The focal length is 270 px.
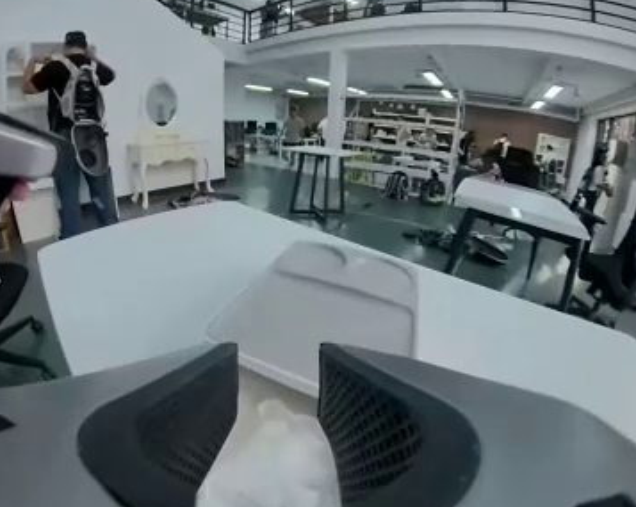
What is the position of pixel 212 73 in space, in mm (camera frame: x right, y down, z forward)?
(-1541, -2701, 3276)

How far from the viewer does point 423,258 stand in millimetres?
2277

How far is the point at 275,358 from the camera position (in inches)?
9.42

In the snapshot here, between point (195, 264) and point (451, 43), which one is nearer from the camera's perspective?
point (195, 264)

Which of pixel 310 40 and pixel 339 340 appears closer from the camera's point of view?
pixel 339 340

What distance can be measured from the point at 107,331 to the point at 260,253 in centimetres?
33.1

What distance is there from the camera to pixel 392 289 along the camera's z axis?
33.9 centimetres

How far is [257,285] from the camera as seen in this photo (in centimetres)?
32.2

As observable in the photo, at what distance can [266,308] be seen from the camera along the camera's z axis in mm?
292

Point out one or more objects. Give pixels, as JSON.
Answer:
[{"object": "backpack", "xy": [79, 143]}]

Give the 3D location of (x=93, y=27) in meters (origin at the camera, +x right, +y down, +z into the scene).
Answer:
(-2.310, -2.326, 1.598)

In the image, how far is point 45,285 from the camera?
0.35 metres

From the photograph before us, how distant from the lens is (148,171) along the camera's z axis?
2859 millimetres

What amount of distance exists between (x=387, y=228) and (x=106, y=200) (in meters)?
2.87

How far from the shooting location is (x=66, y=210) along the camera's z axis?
1691 mm

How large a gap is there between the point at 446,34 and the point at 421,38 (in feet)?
1.21

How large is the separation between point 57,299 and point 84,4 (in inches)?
134.23
